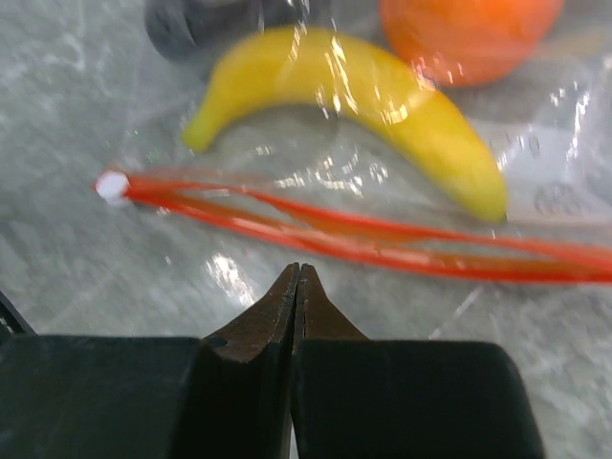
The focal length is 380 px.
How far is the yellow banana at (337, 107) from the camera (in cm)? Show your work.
Real size ≈ 13.5 cm
Opposite edges: (212, 77), (485, 144)
Apparent size = sqrt((485 - 212)^2 + (144 - 77)^2) = 281 px
Distance from the camera = focal length * real size / apparent size = 380 * 13.5 / 281 = 18.3 cm
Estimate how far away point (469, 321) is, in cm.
18.9
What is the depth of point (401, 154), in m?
0.188
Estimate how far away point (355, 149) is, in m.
0.200
